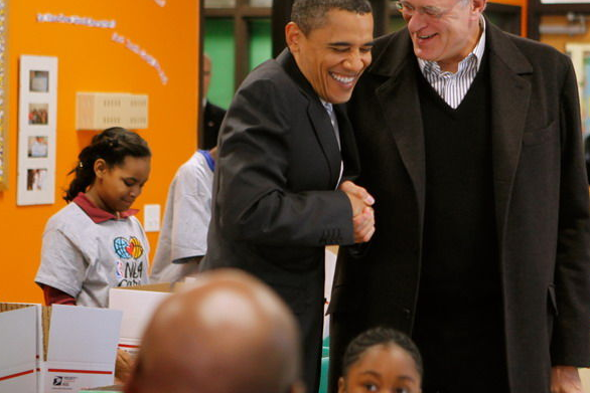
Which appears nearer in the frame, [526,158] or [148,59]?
[526,158]

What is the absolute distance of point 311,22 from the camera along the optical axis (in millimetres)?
2408

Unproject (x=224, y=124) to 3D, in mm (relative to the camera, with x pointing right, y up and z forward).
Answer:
(-151, 155, 2410)

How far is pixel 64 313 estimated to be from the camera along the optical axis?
9.13 ft

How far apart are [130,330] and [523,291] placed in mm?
1205

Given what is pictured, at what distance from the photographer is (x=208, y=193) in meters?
4.68

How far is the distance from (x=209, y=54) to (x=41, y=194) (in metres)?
3.79

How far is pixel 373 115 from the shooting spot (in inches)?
102

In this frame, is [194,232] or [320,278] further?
[194,232]

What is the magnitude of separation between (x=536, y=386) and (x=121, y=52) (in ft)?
13.2

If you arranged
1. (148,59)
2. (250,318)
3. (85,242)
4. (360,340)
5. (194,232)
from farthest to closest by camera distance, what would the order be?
1. (148,59)
2. (194,232)
3. (85,242)
4. (360,340)
5. (250,318)

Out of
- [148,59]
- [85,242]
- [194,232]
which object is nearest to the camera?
[85,242]

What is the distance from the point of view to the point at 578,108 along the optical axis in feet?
8.71

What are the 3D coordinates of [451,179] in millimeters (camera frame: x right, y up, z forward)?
(349, 38, 2537)

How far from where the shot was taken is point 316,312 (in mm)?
2436

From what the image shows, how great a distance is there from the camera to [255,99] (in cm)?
238

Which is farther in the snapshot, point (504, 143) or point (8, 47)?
point (8, 47)

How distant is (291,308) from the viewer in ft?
7.84

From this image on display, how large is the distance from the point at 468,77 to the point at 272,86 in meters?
0.50

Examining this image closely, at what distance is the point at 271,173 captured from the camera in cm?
233

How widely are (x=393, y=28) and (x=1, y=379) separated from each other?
6.58 metres

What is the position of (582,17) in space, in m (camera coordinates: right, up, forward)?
(2.44, 1.53, 9.69)

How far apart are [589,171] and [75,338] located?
7.56 m
